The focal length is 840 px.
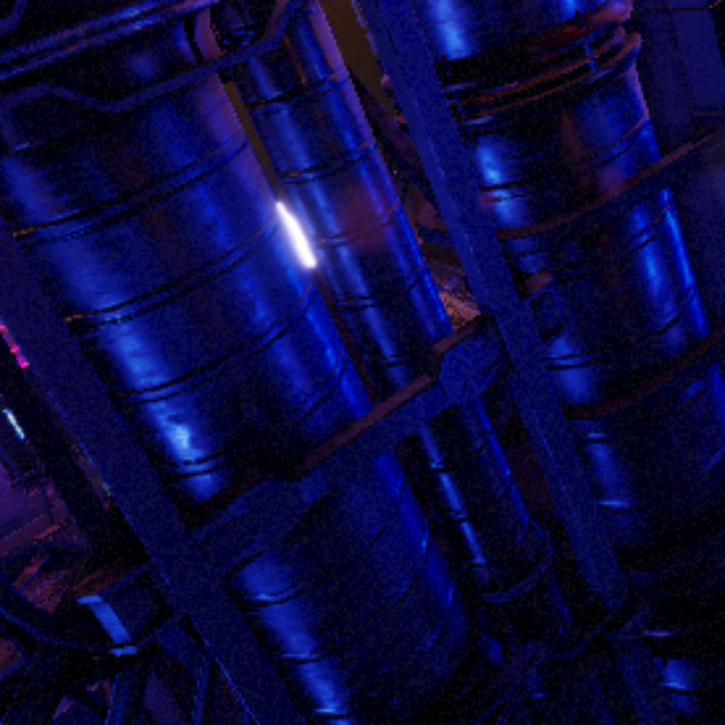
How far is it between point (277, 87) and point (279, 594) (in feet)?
9.85

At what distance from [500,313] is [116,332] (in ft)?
6.85

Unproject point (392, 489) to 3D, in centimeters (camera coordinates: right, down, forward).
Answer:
(24, 76, 566)

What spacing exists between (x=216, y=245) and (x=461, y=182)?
1358 mm

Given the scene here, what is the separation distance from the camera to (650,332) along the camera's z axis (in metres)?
6.00

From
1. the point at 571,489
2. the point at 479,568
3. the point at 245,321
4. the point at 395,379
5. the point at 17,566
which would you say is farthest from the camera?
the point at 17,566

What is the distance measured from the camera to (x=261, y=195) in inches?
189

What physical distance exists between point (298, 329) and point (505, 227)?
1.69 metres

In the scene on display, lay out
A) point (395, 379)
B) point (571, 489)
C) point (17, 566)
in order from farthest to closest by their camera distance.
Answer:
point (17, 566) → point (395, 379) → point (571, 489)

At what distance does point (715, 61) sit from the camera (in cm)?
526

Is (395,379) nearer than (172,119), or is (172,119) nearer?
(172,119)

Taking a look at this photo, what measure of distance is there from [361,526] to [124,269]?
6.83 ft

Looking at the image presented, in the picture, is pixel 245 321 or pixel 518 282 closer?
pixel 245 321

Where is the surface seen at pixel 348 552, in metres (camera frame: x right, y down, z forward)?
(-0.03, 1.07, 5.42)

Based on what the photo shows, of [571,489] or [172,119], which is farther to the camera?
[571,489]

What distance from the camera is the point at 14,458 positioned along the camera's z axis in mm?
37663

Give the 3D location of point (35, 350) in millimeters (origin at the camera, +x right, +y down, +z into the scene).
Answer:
(-1357, -106, 4071)

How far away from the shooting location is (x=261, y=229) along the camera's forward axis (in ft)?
15.6

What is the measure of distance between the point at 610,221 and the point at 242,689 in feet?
11.1

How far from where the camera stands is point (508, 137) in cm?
531

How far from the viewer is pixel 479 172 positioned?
5563mm

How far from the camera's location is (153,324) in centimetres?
460

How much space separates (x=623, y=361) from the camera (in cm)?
607
